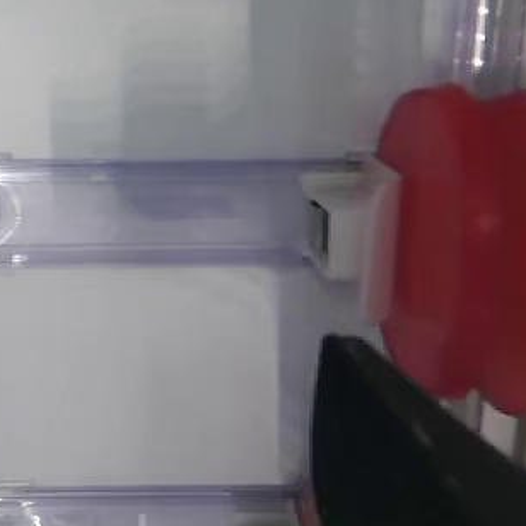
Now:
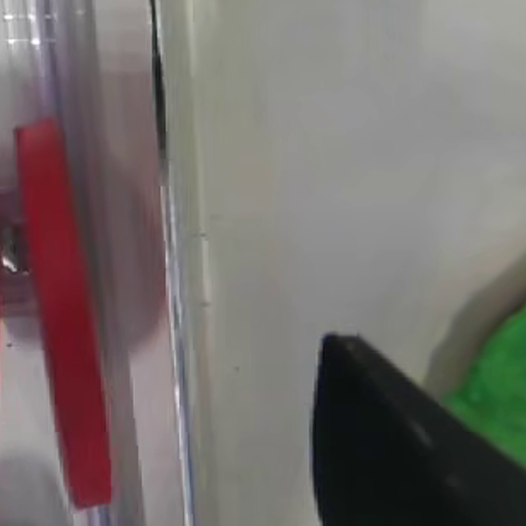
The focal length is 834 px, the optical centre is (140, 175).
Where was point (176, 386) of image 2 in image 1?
hidden
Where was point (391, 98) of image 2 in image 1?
out of view
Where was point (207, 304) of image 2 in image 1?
out of view
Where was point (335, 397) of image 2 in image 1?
on the gripper
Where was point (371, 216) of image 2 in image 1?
out of view
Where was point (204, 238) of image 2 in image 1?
out of view
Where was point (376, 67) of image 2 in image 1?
out of view
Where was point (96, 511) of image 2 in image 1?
hidden
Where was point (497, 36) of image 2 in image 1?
out of view
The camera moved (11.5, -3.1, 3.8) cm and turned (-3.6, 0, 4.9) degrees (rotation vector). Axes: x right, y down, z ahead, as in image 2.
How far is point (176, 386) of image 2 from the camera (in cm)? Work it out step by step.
Same point in image 1: hidden, so can't triangulate
Depth ≈ 23.6 cm
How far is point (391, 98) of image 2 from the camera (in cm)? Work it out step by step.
Same point in image 1: out of view, so can't triangulate
Depth ≈ 21.4 cm
